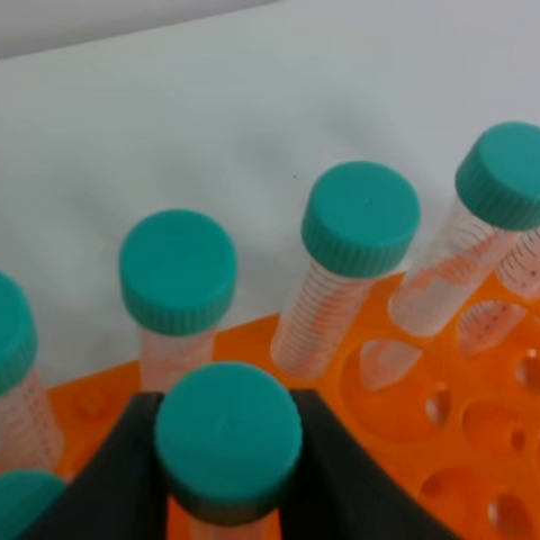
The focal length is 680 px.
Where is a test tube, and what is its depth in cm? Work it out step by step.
Pixel: (227, 439)
Endpoints: (154, 451), (300, 451)
Apparent span = 300 − 154 = 146 px
Actual span ≈ 1.9 cm
Distance from the camera = focal length × actual span ÷ apparent span = 680 × 1.9 ÷ 146 = 8.8 cm
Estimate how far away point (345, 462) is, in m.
0.085
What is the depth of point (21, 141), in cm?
30.5
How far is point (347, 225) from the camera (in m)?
0.125
